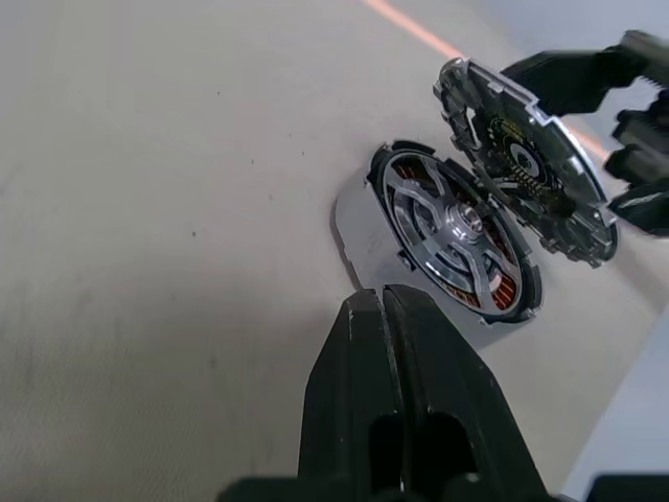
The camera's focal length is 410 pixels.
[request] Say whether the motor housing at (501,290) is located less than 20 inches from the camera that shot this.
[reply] yep
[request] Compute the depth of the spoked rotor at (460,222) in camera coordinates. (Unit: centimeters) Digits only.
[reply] 17.4
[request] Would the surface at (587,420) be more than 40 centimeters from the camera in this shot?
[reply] nope
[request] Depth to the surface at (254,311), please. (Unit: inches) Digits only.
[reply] 5.4
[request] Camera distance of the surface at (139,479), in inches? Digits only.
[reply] 3.9
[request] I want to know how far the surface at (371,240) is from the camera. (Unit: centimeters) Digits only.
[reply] 15.2
